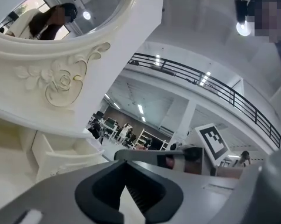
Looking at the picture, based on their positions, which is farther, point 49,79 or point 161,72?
point 161,72

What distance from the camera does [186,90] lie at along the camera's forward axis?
2.349 metres

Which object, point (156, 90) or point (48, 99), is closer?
point (48, 99)

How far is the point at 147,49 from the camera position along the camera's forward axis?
4.301 metres

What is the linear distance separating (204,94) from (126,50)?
249.5 centimetres

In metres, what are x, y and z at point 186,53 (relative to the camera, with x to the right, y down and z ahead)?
(2.126, -2.597, 3.504)

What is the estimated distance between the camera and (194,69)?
2.779 m

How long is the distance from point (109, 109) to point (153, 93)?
10.850 feet

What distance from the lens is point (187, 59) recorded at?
12.361 feet

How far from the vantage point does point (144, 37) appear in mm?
602

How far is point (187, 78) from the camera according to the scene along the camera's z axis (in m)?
2.767

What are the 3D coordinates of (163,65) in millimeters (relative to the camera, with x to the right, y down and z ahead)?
(826, -1578, 2913)

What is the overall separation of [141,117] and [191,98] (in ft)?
10.109

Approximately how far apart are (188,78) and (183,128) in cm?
174.3

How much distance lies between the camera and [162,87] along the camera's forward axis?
2.461m

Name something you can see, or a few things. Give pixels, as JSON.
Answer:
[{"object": "drawer", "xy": [63, 155]}]

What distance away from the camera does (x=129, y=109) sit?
497.7cm

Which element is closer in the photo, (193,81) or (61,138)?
(61,138)
